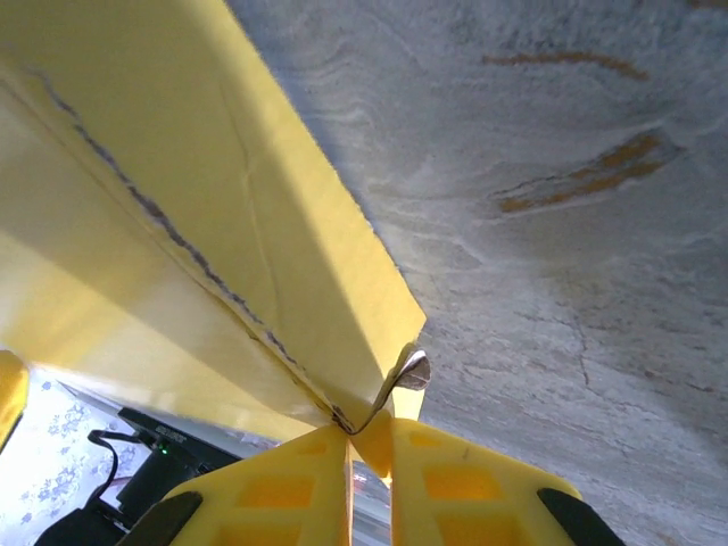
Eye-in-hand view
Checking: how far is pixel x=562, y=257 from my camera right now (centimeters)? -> 7.1 cm
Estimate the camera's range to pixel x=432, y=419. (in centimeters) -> 13.4 cm
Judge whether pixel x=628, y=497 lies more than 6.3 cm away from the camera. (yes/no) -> yes
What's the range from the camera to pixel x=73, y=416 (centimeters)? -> 62.7 cm
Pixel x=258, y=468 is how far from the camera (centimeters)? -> 7.2 cm
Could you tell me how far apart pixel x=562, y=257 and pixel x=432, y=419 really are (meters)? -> 0.079 m
